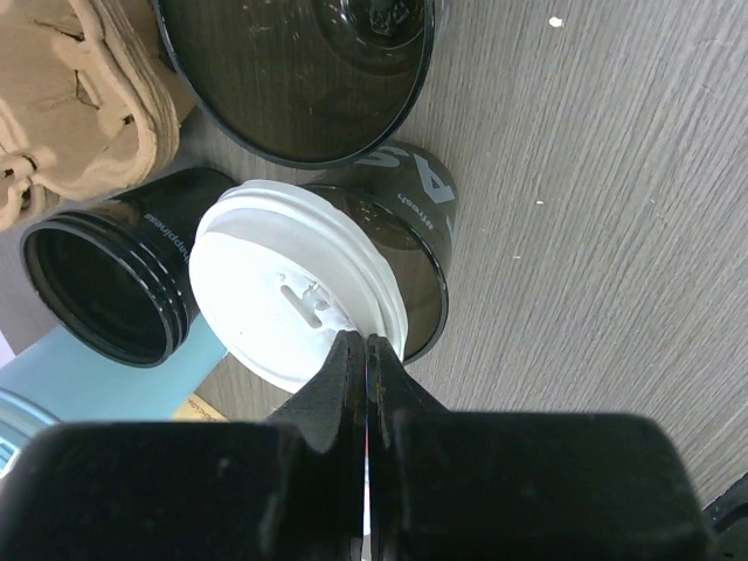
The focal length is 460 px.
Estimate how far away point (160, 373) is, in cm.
31.6
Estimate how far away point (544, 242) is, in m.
0.24
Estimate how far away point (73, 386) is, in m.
0.28
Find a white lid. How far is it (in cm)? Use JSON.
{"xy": [286, 274], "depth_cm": 14.8}
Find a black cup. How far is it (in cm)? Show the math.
Position in the image: (146, 234)
Opposite edges: (120, 195), (172, 350)
Size in pixels = sqrt((172 - 120)**2 + (350 - 195)**2) = 163 px
Actual size ~ 8.2 cm
Depth = focal length * actual size / size in pixels = 460 * 8.2 / 163 = 23.1 cm
